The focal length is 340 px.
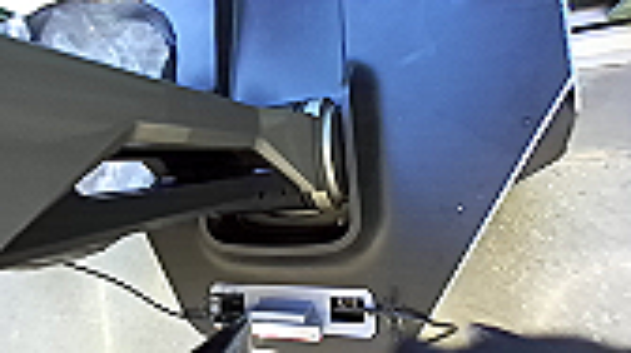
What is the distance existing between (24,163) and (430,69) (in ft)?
1.167

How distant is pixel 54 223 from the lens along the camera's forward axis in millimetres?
134

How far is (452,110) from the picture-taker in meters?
0.358

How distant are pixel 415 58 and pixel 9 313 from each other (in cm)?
138.8

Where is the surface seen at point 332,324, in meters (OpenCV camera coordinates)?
(0.020, 0.168, 0.383)

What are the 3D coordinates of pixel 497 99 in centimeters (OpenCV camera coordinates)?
(18.7, -7.9, 34.5)

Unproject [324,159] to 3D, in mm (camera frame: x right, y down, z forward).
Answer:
(10, -16, 318)

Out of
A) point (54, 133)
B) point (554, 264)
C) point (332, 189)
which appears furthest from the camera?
point (554, 264)

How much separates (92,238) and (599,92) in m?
0.741

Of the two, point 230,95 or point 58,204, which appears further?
point 230,95

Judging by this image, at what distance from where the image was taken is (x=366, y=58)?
391 mm

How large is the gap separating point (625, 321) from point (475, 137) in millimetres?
498

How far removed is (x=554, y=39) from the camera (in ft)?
1.087

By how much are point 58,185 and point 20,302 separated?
4.187 feet

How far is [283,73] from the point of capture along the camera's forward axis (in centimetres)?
44.4

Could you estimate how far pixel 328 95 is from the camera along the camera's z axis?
0.405 metres

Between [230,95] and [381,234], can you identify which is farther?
[230,95]

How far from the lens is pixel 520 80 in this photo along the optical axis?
0.340 meters

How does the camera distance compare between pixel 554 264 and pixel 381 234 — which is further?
pixel 554 264

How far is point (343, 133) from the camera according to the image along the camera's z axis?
0.354 m

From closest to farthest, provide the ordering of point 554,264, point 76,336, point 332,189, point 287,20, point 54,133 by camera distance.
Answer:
point 54,133, point 332,189, point 287,20, point 554,264, point 76,336

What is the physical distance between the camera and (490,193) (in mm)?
340

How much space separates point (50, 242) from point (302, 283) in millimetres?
305
